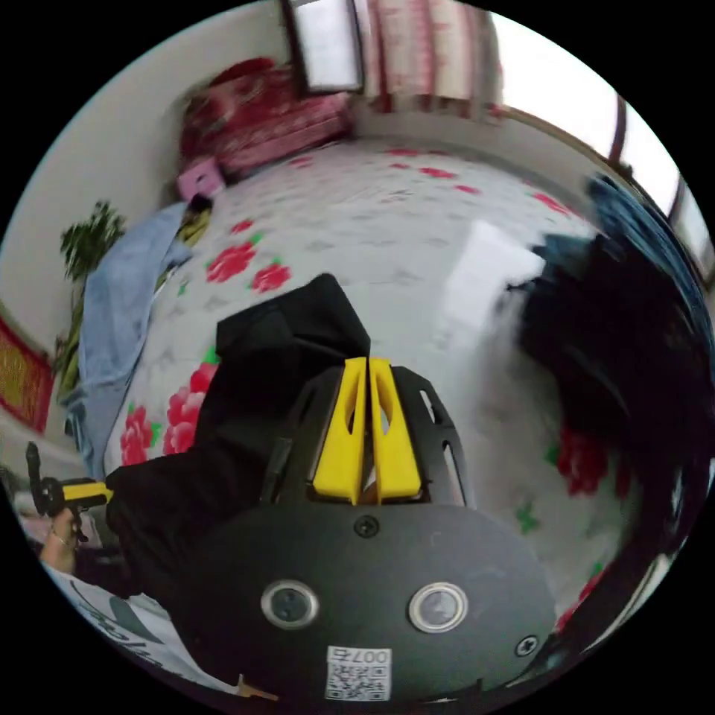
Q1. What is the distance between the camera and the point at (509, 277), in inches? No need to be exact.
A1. 13 inches

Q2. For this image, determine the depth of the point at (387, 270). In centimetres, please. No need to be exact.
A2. 34 centimetres

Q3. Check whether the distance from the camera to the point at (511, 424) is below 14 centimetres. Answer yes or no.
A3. no

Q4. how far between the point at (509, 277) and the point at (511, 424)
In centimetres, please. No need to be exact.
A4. 28 centimetres

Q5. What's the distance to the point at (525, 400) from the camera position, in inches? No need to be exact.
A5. 9 inches

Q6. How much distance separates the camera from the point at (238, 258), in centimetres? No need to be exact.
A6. 41 centimetres

